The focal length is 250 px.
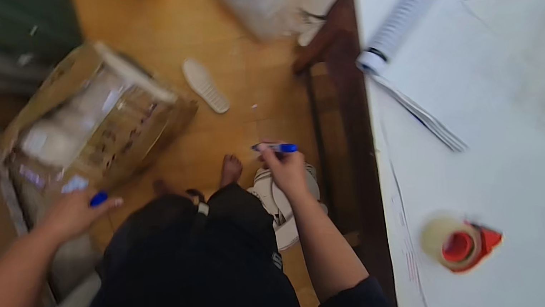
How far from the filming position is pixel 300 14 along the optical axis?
1.13m

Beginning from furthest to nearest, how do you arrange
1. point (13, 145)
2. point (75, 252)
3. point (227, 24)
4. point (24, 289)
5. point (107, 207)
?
point (75, 252)
point (227, 24)
point (13, 145)
point (107, 207)
point (24, 289)

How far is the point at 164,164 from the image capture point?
46.41 inches

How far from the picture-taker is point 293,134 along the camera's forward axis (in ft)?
4.04

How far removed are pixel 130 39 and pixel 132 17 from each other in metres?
0.09

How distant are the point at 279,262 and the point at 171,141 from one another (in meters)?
0.87

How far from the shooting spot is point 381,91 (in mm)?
518

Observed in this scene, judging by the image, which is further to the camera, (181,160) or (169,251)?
(181,160)

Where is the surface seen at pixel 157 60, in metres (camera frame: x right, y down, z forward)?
(-0.550, -0.447, 1.204)

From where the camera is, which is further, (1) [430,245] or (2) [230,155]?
(2) [230,155]

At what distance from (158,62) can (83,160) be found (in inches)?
25.82

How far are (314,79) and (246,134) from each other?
1.348ft

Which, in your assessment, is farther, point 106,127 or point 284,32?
point 284,32

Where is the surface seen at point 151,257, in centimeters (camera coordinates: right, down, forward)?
(-23.1, 19.7, 47.8)

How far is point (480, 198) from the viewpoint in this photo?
1.14 meters

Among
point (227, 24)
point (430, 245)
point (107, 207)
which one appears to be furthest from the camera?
point (227, 24)

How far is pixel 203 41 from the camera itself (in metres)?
1.16

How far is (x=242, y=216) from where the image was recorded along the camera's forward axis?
55.2 cm

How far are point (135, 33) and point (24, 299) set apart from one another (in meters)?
1.15

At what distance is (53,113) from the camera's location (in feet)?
2.44

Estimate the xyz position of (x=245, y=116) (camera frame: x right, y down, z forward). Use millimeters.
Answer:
(-133, -178, 1219)

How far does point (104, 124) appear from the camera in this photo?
746 mm

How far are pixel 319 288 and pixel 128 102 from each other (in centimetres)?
71.4
